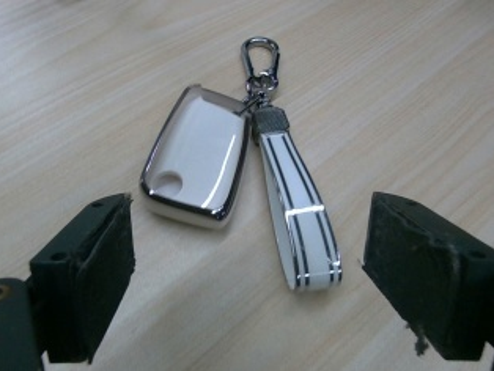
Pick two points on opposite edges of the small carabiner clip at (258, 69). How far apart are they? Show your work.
Real span ≈ 1.7 cm
Edges: (246, 69), (277, 69)
Apparent span = 277 - 246 = 31 px
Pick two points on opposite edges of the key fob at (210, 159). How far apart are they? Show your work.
Real span ≈ 4.0 cm
Edges: (156, 143), (241, 169)
Apparent span = sqrt((241 - 156)^2 + (169 - 143)^2) = 89 px
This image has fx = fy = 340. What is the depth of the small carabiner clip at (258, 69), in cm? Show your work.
Distance = focal length * real span / apparent span = 340 * 1.7 / 31 = 18.6 cm
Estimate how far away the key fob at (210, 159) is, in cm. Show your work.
Distance = focal length * real span / apparent span = 340 * 4.0 / 89 = 15.3 cm
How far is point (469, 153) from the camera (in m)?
0.172
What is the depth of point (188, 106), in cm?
16.3
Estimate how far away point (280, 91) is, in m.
0.187
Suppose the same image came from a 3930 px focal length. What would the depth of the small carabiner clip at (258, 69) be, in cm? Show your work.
Distance = focal length * real span / apparent span = 3930 * 1.7 / 31 = 215.5 cm
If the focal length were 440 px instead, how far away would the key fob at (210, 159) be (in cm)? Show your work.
Distance = focal length * real span / apparent span = 440 * 4.0 / 89 = 19.8 cm
